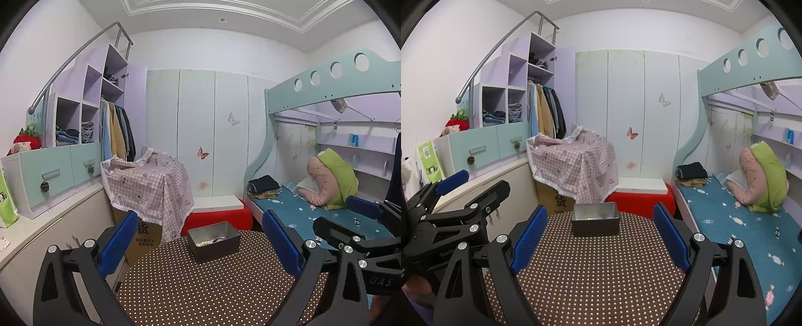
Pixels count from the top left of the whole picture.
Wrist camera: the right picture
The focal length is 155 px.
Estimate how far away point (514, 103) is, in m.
1.159
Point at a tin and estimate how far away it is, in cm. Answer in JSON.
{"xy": [596, 222], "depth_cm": 43.4}
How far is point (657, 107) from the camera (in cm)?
149.6
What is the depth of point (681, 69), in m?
1.283
